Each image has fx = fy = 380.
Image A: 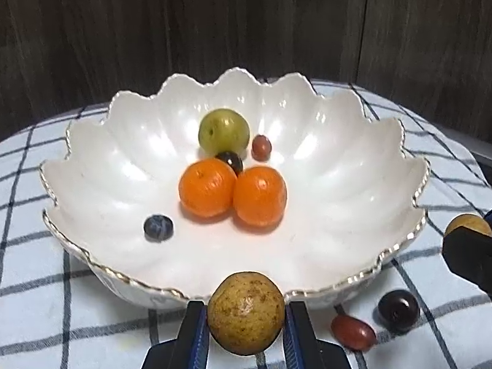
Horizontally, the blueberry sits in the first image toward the left.
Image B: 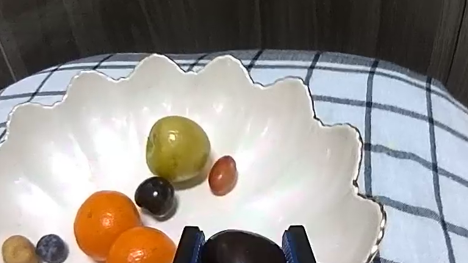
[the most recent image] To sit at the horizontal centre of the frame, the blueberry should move right.
